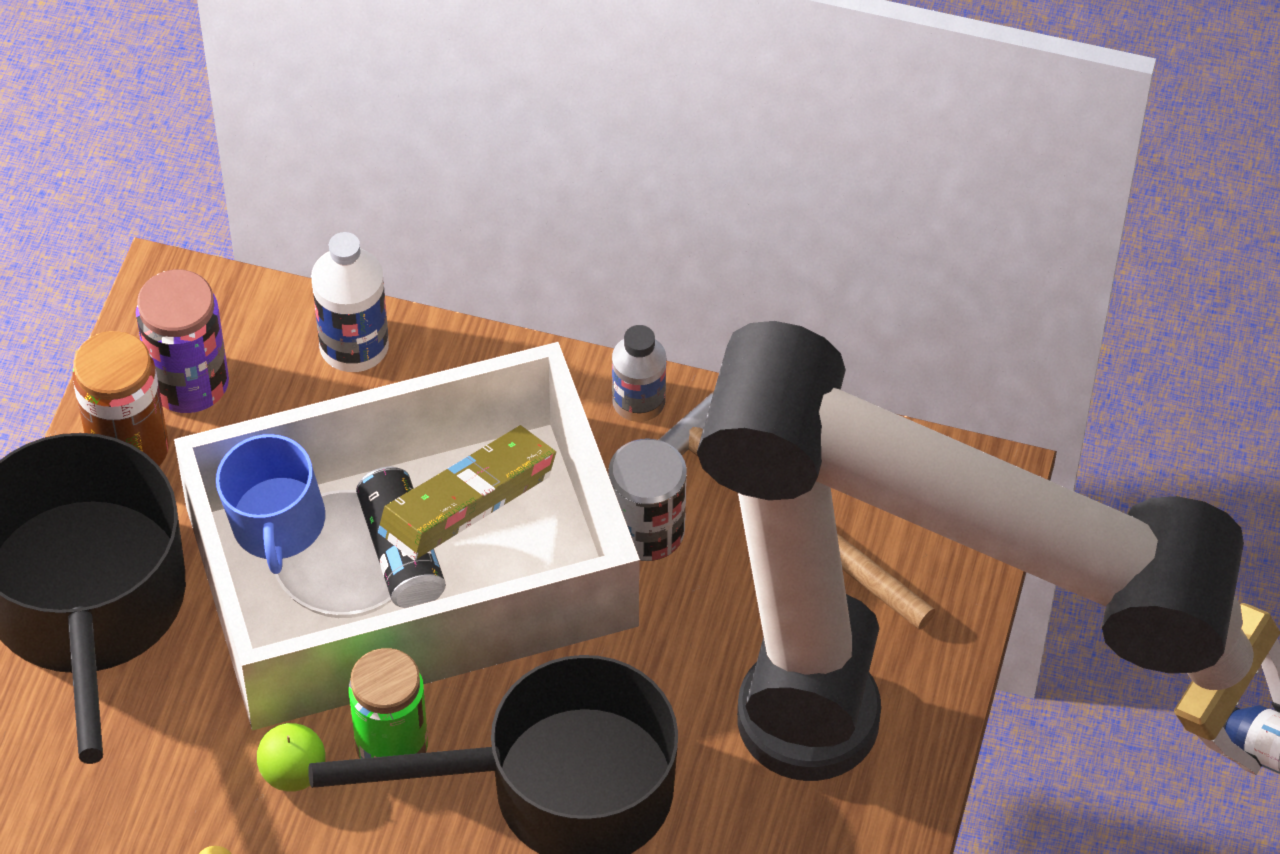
What's the depth of the mug at (271, 498) in this frame? The camera is 3.52 m from the mug at (271, 498).
How much distance separates the camera from the pot at (86, 562)? Approximately 3.54 m.
i need the depth for the surface at (780, 399) Approximately 2.99 m.
